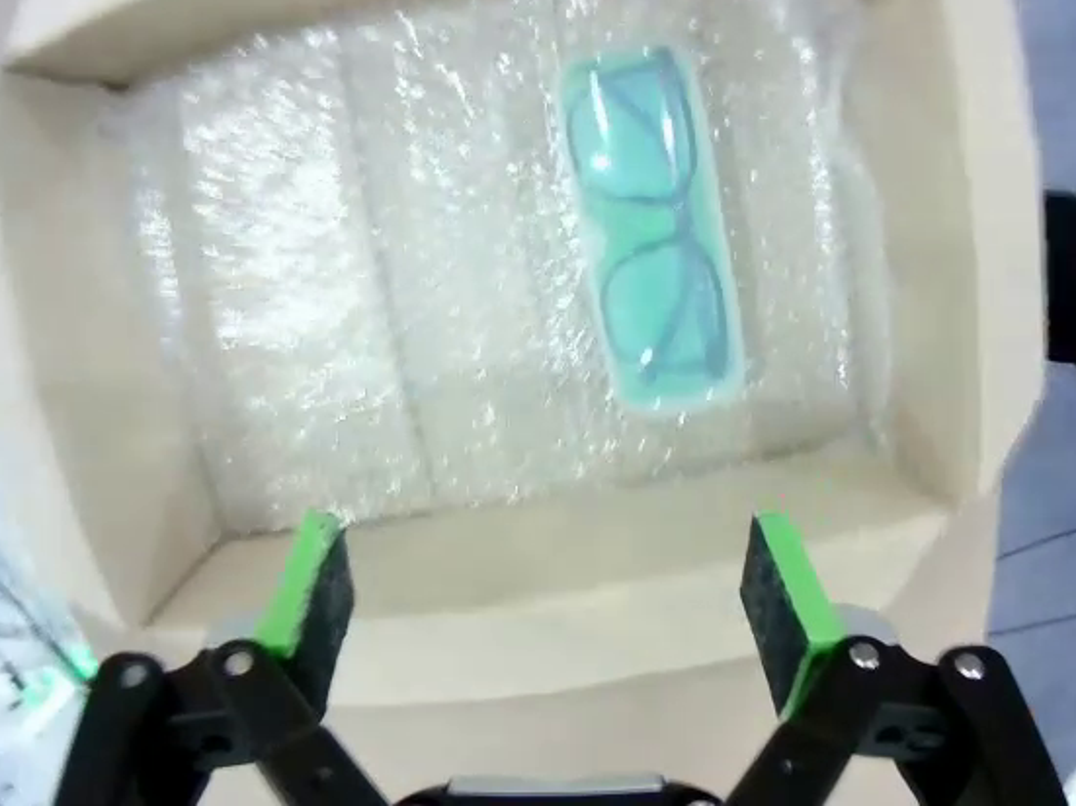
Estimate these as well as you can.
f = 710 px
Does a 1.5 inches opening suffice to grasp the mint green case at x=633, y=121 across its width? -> nope
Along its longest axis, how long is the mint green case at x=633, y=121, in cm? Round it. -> About 15 centimetres.
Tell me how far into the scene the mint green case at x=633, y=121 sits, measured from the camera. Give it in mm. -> It's 274 millimetres away.
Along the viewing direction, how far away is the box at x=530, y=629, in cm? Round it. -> Maybe 26 centimetres.
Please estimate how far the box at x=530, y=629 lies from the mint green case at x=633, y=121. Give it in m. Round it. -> roughly 0.20 metres
